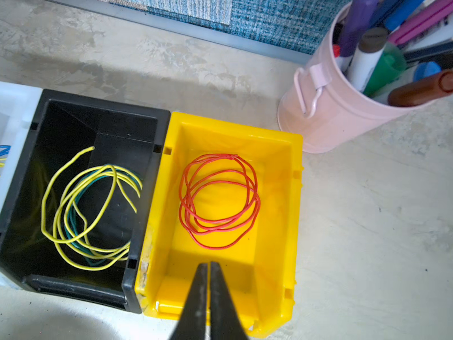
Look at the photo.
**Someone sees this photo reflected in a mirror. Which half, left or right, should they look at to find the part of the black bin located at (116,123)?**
right

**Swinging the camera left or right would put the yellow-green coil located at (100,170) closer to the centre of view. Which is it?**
left

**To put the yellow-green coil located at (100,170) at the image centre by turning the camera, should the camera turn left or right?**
left

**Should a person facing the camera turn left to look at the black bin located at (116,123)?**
no

